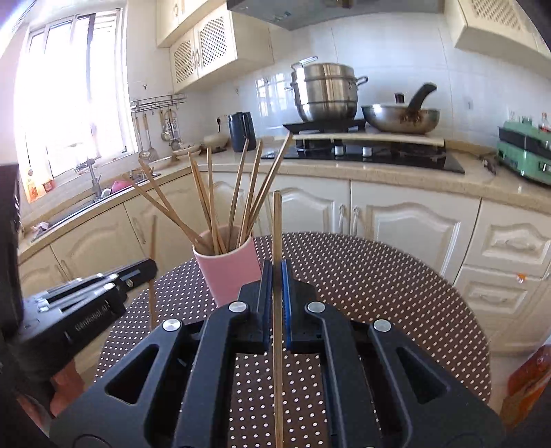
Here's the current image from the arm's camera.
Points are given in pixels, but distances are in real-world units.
### How far from the spot at pixel x=338, y=212 is the spot at pixel x=135, y=246? Tell me briefly.
About 909 millimetres apart.

### How far from the spot at pixel x=360, y=101 is the spot at pixel x=319, y=238? Tell me briefly.
About 900 millimetres apart.

### How far from the spot at pixel x=303, y=386 is the spot at pixel x=173, y=101? Tell me briefly.
About 1800 millimetres apart.

### Need depth of the spot at pixel x=173, y=101 from the camera. Answer in a sentence.
That's 1359 millimetres.

### How far does the spot at pixel x=360, y=101 lie from the point of view of this shot? Tell me briefly.
Looks like 956 millimetres.

### What's the distance to the spot at pixel x=303, y=386 from the camera position? Answer in a sentence.
Its depth is about 173 millimetres.

